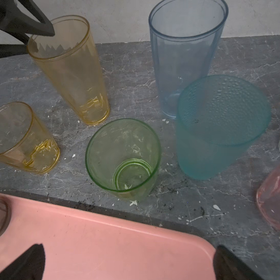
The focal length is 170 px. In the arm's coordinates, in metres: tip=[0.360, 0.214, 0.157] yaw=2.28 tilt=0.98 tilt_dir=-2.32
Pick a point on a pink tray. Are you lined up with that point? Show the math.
Pink tray: at (106, 261)
Where the gripper would land if lowered vertically: (146, 253)
Error right in the image ~ -0.051 m
Error up in the image ~ -0.007 m
Image right, in the arm's axes = (cos(yaw), sin(yaw)) = (cos(2.28), sin(2.28)) = (-0.651, 0.759)
Image up, in the arm's axes = (-sin(yaw), cos(yaw)) = (-0.759, -0.651)
Move = error right * image right + error up * image up = -0.051 * (-0.651, 0.759) + (-0.007) * (-0.759, -0.651) = (0.039, -0.034) m
Target = tip + move = (0.360, 0.214) + (0.039, -0.034) = (0.399, 0.180) m
Distance to move = sqrt(0.039**2 + (-0.034)**2) = 0.052 m
Lined up (within 0.02 m)? 0.052 >= 0.02, so no
